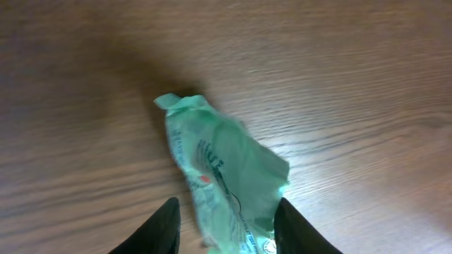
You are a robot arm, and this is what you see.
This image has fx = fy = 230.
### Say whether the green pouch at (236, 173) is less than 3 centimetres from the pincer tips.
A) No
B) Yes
B

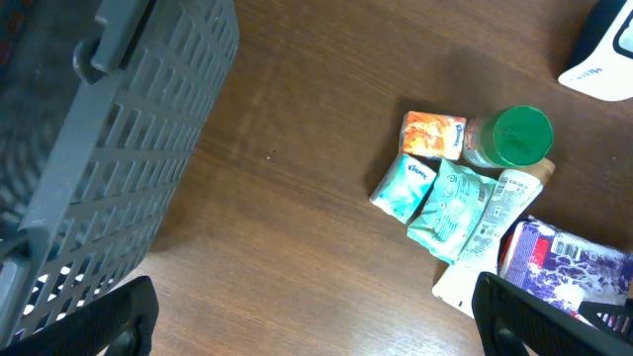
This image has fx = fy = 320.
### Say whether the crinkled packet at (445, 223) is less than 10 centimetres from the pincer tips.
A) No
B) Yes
A

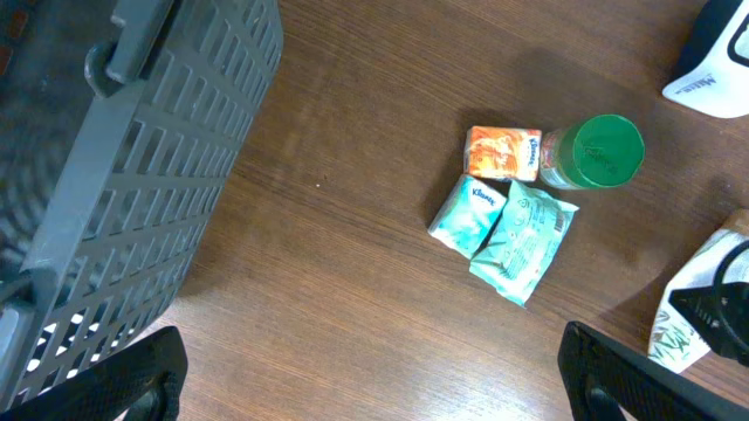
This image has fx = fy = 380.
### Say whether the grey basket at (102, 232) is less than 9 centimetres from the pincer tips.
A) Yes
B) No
B

